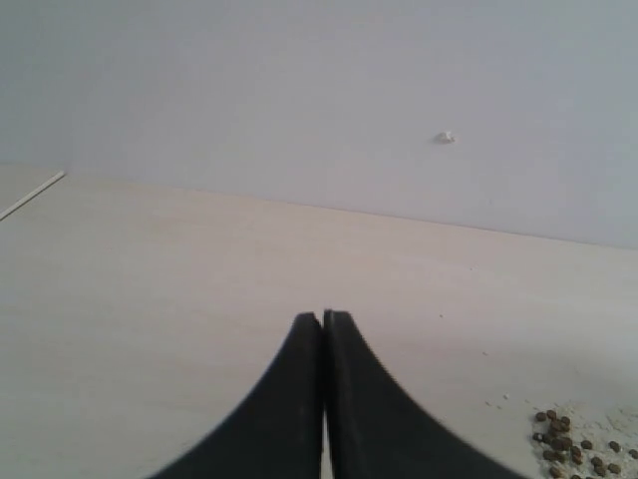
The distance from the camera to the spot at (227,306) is 476 mm.
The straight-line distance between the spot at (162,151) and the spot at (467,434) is 511 mm.
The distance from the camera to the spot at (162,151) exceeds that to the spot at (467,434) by 300 mm.
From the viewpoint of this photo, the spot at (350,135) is 660 mm away.
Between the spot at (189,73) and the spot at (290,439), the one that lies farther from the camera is the spot at (189,73).
